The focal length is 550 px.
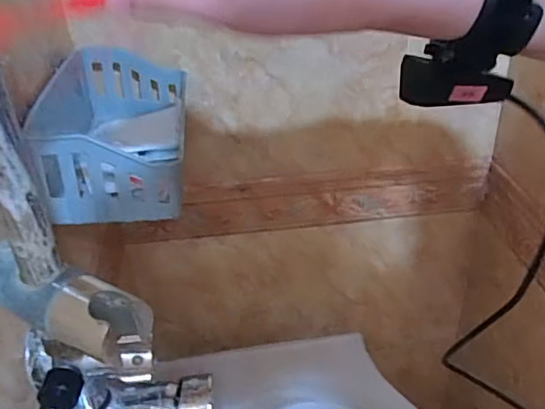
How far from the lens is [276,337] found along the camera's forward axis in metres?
0.966

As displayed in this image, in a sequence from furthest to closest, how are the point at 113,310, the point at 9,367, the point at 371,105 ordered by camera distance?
the point at 371,105 → the point at 9,367 → the point at 113,310

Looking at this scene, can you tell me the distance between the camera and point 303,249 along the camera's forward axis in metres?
0.875

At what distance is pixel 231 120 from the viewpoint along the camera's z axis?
0.745m

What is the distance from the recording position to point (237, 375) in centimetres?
79.1

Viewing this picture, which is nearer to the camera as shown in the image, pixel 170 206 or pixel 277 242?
pixel 170 206

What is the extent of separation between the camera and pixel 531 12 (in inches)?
12.24

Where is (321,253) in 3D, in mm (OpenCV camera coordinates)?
(79, 79, 884)

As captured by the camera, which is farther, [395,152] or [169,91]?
[395,152]

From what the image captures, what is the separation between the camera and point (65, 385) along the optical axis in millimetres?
332

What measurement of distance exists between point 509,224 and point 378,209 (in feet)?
0.620

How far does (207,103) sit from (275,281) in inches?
12.85

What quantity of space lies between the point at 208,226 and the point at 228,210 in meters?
0.042

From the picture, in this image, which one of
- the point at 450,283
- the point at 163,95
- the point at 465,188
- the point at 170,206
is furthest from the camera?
the point at 450,283

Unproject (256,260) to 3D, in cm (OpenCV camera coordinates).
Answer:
(-2.6, 8.9, 87.6)

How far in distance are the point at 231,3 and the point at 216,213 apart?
55.9 cm

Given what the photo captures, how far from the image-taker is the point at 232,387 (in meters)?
0.778

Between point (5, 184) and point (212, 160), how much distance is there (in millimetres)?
503

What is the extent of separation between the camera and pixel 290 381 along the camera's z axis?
2.578 ft

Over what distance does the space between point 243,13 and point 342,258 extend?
2.134ft

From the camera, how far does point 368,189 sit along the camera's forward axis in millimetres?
833

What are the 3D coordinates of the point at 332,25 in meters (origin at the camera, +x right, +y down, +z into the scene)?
(0.033, -0.098, 0.302)

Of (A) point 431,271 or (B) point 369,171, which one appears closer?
(B) point 369,171
